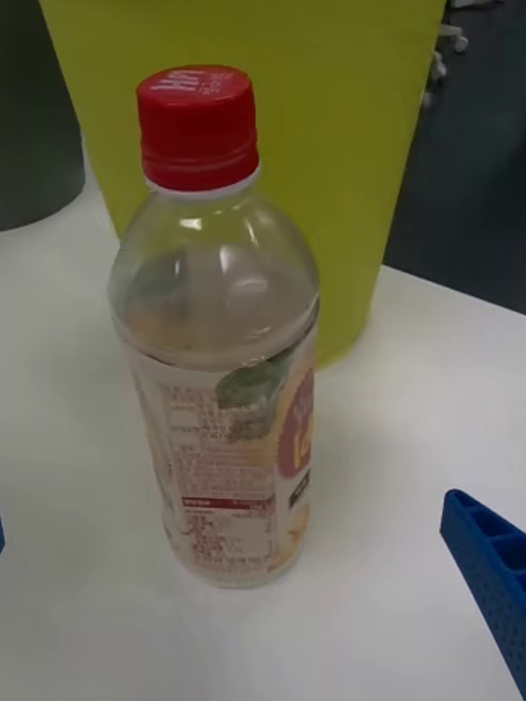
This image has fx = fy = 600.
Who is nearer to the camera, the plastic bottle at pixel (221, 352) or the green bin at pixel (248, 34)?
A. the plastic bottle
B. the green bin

A

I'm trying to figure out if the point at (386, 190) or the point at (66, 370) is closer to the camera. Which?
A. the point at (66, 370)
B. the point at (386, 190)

B

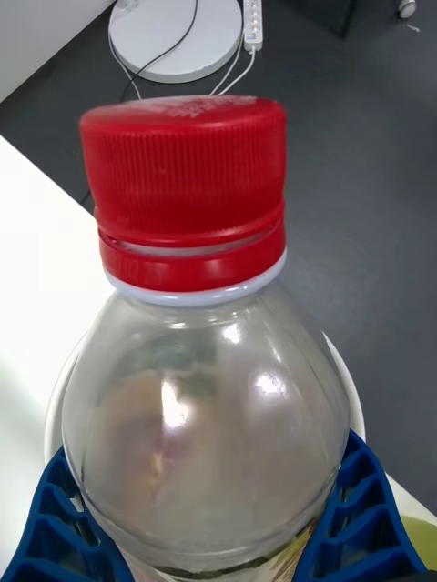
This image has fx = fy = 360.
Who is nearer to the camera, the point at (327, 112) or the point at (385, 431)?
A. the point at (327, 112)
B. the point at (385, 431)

B

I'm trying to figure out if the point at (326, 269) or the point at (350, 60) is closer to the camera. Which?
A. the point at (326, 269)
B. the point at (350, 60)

A

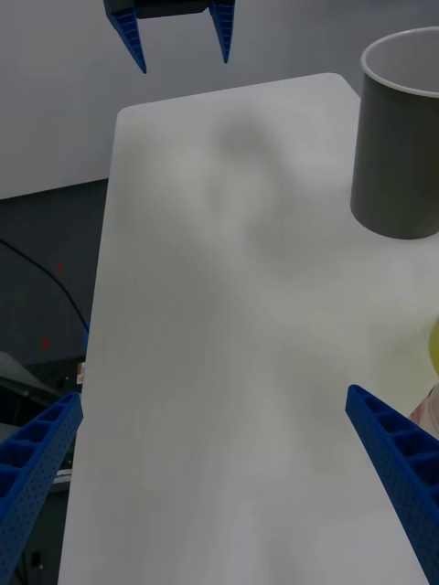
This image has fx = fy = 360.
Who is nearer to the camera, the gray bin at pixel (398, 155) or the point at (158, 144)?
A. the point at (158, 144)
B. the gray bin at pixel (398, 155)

B

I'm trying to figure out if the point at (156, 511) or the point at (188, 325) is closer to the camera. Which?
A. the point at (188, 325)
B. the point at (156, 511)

B

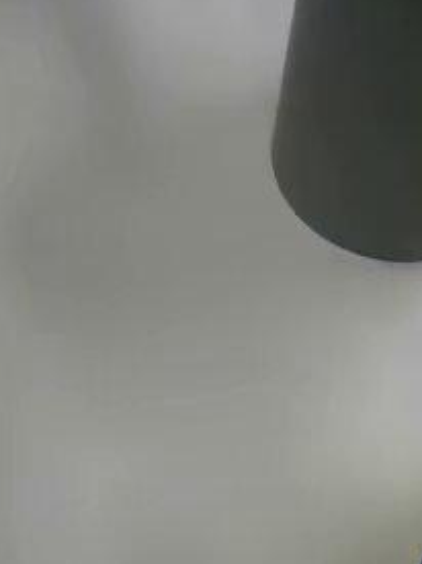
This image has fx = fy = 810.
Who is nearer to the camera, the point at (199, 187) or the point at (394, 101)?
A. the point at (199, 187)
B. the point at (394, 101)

B

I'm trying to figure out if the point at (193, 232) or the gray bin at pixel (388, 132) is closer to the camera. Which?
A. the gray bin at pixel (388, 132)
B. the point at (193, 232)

A

